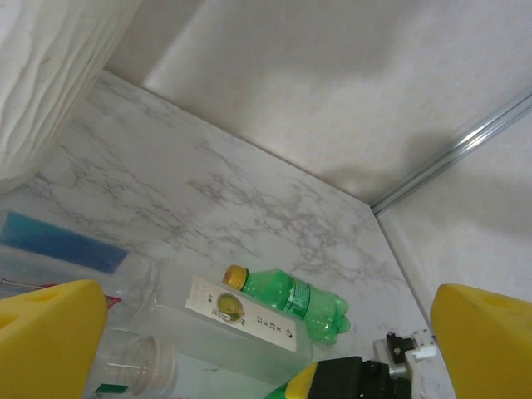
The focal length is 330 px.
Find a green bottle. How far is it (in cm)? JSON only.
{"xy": [303, 301], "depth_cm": 36.3}
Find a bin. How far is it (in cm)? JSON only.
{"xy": [41, 83], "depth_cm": 20.0}
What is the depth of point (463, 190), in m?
0.75
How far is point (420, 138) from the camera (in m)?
0.73
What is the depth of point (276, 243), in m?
0.50
